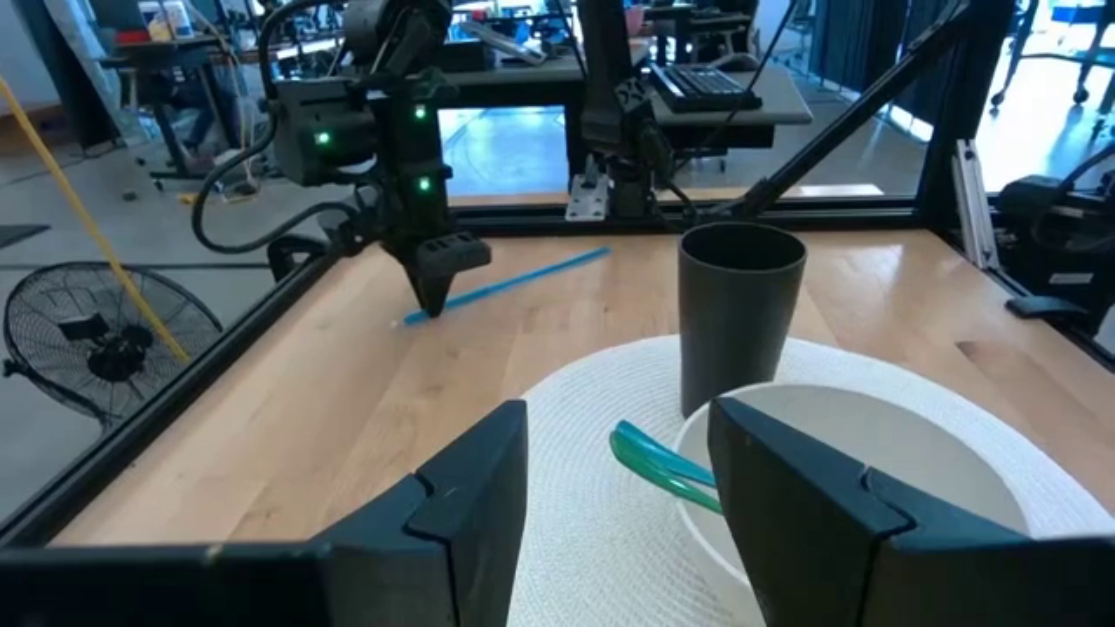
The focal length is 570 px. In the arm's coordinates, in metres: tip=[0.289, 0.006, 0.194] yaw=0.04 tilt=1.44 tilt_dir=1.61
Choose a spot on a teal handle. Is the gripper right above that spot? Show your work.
Teal handle: pixel (624, 450)
Spot straight below the gripper: below the image
Error right in the image: about 0.012 m
Error up in the image: about 0.102 m
Image right, in the arm's axes = (cos(yaw), sin(yaw)) = (cos(0.04), sin(0.04)) = (0.999, 0.040)
Image up, in the arm's axes = (-sin(yaw), cos(yaw)) = (-0.040, 0.999)
Move = error right * image right + error up * image up = 0.012 * (0.999, 0.040) + 0.102 * (-0.040, 0.999) = (0.008, 0.102) m
Goal = tip + move = (0.289, 0.006) + (0.008, 0.102) = (0.297, 0.108) m
Length of the move = sqrt(0.008^2 + 0.102^2) = 0.102 m
Lined up (within 0.02 m)? 0.102 >= 0.02, so no
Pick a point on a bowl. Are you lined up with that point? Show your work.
Bowl: pixel (873, 429)
Spot straight below the gripper: below the image
Error right in the image: about 0.157 m
Error up in the image: about 0.160 m
Image right, in the arm's axes = (cos(yaw), sin(yaw)) = (cos(0.04), sin(0.04)) = (0.999, 0.040)
Image up, in the arm's axes = (-sin(yaw), cos(yaw)) = (-0.040, 0.999)
Move = error right * image right + error up * image up = 0.157 * (0.999, 0.040) + 0.160 * (-0.040, 0.999) = (0.150, 0.166) m
Goal = tip + move = (0.289, 0.006) + (0.150, 0.166) = (0.439, 0.172) m
Length of the move = sqrt(0.150^2 + 0.166^2) = 0.224 m
Lined up (within 0.02 m)? 0.224 >= 0.02, so no
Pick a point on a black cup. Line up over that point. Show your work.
Black cup: pixel (729, 323)
Spot straight below the gripper: below the image
Error right in the image: about 0.084 m
Error up in the image: about 0.208 m
Image right, in the arm's axes = (cos(yaw), sin(yaw)) = (cos(0.04), sin(0.04)) = (0.999, 0.040)
Image up, in the arm's axes = (-sin(yaw), cos(yaw)) = (-0.040, 0.999)
Move = error right * image right + error up * image up = 0.084 * (0.999, 0.040) + 0.208 * (-0.040, 0.999) = (0.076, 0.211) m
Goal = tip + move = (0.289, 0.006) + (0.076, 0.211) = (0.365, 0.217) m
Length of the move = sqrt(0.076^2 + 0.211^2) = 0.224 m
Lined up already (within 0.02 m)? 0.224 >= 0.02, so no
